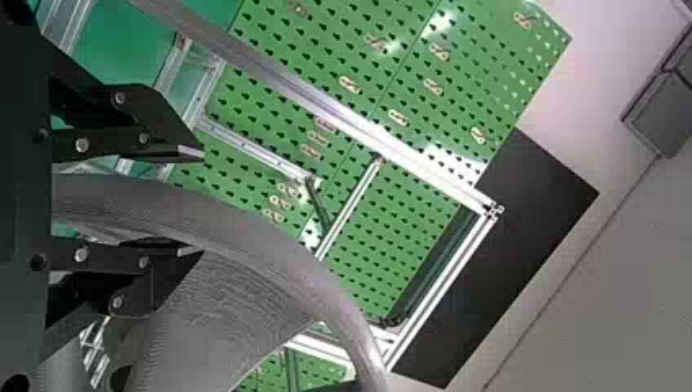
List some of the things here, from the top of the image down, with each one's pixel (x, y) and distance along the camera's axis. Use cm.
- aluminum profile frame: [172, 67]; 61.8 cm
- green pegboard: [451, 80]; 120.6 cm
- aluminum profile frame: [193, 111]; 102.3 cm
- gray wall box: [660, 115]; 153.2 cm
- aluminum profile frame: [208, 124]; 104.7 cm
- aluminum profile frame: [377, 164]; 74.9 cm
- black panel: [542, 200]; 153.2 cm

